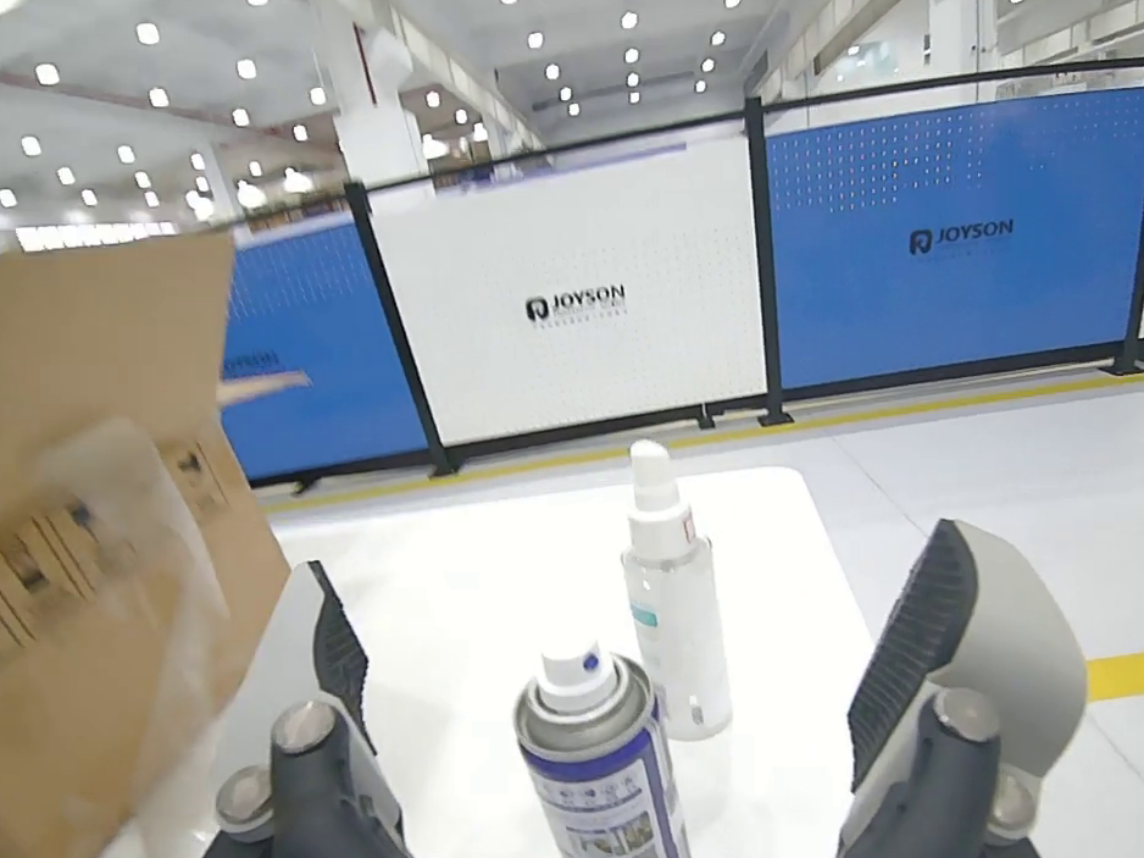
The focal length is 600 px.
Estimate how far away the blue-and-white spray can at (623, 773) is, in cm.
17.4
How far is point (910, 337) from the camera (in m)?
2.363
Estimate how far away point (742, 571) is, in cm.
39.9
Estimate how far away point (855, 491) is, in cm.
176.6
